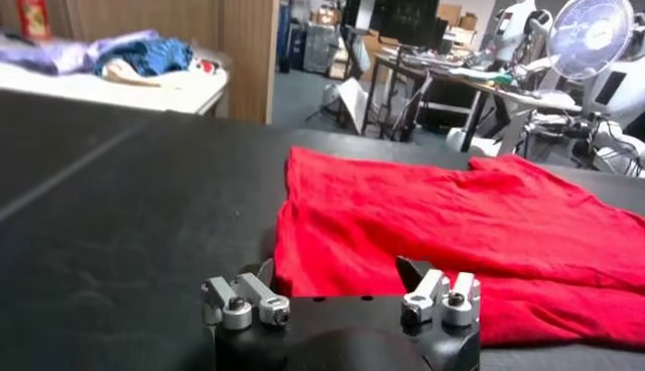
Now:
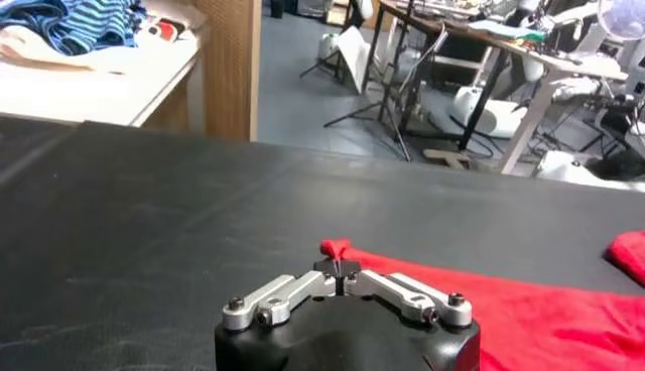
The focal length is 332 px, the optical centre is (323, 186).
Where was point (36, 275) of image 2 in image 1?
[163, 162]
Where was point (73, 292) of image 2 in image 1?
[182, 169]
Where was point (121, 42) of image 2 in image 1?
[180, 70]
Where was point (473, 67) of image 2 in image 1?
[463, 111]
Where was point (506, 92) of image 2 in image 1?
[492, 131]
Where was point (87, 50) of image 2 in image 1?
[158, 75]
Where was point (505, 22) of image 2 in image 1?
[486, 71]
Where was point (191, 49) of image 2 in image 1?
[223, 81]
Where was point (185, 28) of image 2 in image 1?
[219, 66]
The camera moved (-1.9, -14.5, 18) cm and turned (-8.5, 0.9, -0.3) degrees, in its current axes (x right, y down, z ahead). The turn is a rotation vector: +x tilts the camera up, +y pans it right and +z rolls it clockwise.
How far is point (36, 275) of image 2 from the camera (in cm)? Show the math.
In image 1: (163, 162)
Lens distortion: small
Corrected for the turn = (163, 162) rotated by (8.5, -0.9, 0.3) degrees = (153, 110)
Shift in y = 110 - 275 = -165 px
Pixels from centre = 110 - 186 = -76 px
Depth = (focal length * move down - pixels from centre * move ahead) / shift = (332 * (-14.5) - (-76) * 18) / (-165) = (-4814 - (-1368)) / (-165) = -3446 / (-165) = 20.9 cm
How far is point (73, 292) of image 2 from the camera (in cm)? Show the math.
In image 1: (182, 169)
Lens distortion: small
Corrected for the turn = (182, 169) rotated by (8.5, -0.9, 0.3) degrees = (173, 118)
Shift in y = 118 - 292 = -174 px
Pixels from centre = 118 - 186 = -68 px
Depth = (focal length * move down - pixels from centre * move ahead) / shift = (332 * (-14.5) - (-68) * 18) / (-174) = (-4814 - (-1224)) / (-174) = -3590 / (-174) = 20.6 cm
